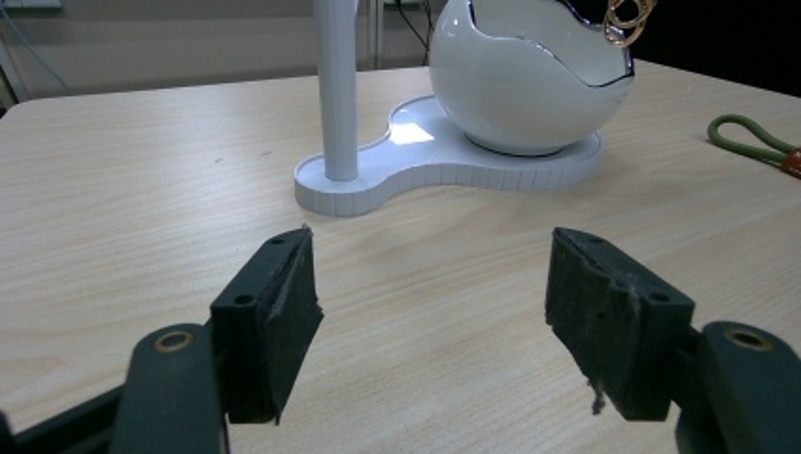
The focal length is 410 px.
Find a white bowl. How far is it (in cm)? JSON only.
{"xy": [531, 78], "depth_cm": 22.5}
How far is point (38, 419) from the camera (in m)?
0.112
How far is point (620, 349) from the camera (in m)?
0.073
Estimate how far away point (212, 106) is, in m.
0.380
